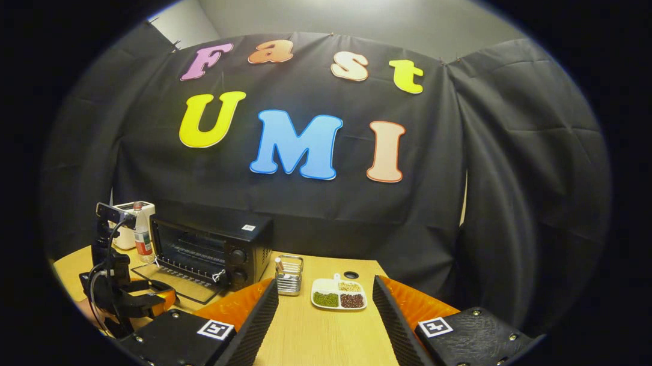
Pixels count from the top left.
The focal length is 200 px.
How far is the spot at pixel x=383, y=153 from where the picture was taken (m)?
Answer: about 0.755 m
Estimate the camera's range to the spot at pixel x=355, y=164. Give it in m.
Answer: about 0.750 m
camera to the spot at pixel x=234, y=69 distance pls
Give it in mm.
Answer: about 729 mm
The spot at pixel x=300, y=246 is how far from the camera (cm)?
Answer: about 73.1 cm
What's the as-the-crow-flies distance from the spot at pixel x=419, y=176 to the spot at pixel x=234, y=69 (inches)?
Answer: about 41.4 in
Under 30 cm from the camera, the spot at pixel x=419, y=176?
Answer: no
